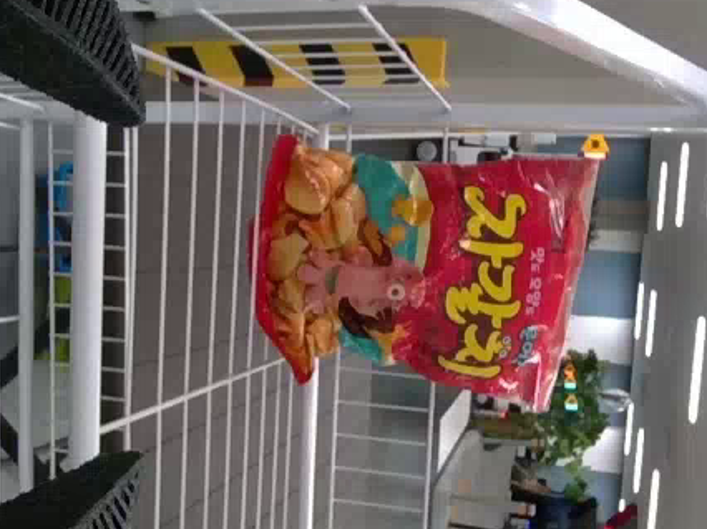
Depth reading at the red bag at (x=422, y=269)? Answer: 39.1 centimeters
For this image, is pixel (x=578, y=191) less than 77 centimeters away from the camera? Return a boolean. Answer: true
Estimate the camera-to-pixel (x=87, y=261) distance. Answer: 26.3 centimeters
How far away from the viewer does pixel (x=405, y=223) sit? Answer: 40.0 centimeters
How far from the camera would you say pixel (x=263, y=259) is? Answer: 42.0 centimeters
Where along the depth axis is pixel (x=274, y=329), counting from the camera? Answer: 42.1 centimeters
